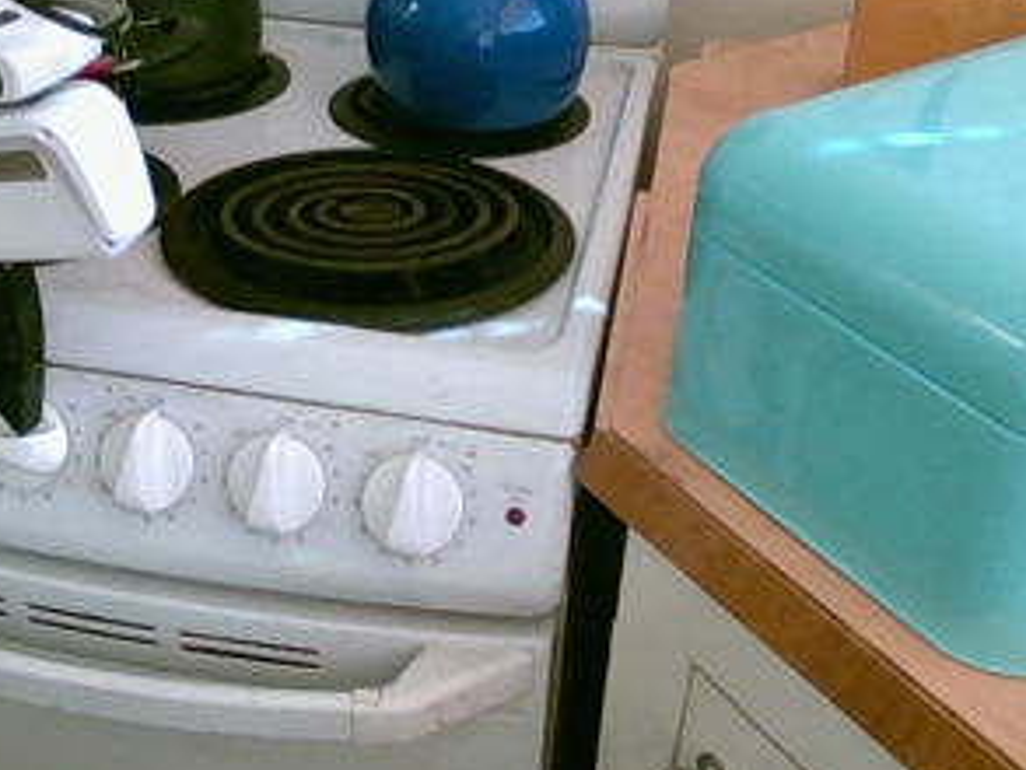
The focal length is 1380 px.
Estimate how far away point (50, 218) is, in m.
0.612
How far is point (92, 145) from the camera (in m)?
0.592
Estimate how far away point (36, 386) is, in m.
0.689
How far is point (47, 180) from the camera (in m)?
0.604
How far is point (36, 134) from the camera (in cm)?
58.8
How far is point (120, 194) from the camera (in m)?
0.605
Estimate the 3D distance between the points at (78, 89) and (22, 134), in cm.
3.2
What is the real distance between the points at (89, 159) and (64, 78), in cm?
3.7
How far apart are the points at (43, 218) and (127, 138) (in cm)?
5.2
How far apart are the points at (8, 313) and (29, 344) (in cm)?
2.6
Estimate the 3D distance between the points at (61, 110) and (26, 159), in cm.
3.5
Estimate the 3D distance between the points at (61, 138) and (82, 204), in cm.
3.3
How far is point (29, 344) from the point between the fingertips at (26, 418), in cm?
4.3
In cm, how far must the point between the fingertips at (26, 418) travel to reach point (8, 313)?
6.7
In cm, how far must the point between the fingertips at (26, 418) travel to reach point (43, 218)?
13.2
